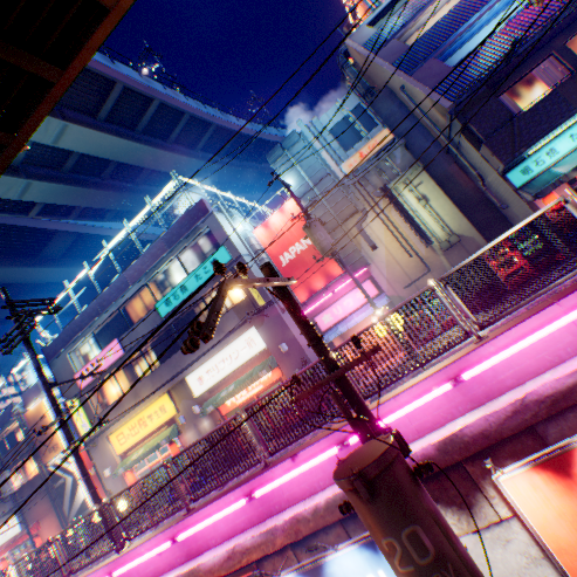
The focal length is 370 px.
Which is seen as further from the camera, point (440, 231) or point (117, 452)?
point (117, 452)

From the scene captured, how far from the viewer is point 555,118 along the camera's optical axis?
45.0 feet

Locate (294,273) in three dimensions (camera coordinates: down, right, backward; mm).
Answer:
(-886, 283, -20435)

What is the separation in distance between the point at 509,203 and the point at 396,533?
16692mm

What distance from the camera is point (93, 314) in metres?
23.7

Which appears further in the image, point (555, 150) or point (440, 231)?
point (440, 231)

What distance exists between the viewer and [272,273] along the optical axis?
5.76 metres

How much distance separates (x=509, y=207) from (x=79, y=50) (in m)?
17.7

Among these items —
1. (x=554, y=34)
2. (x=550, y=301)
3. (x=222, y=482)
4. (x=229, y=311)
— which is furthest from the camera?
(x=229, y=311)

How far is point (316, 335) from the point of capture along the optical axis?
5579 mm

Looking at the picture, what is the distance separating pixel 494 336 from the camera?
634 cm

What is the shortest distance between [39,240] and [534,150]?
39.8 metres

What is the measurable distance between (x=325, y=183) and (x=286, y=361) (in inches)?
369

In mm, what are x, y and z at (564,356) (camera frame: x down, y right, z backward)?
(1018, 4225, -6004)

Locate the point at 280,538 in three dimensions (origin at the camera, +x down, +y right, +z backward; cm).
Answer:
(464, -17, -729)

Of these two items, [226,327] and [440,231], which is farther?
[226,327]

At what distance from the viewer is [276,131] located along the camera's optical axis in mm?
44258

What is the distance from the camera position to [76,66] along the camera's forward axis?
6795 millimetres

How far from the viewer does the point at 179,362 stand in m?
21.5

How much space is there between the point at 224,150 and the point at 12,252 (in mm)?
22627

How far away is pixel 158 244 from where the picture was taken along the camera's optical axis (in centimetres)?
2167

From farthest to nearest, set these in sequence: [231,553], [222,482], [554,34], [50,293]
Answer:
[50,293]
[554,34]
[222,482]
[231,553]

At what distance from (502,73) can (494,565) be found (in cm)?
1638
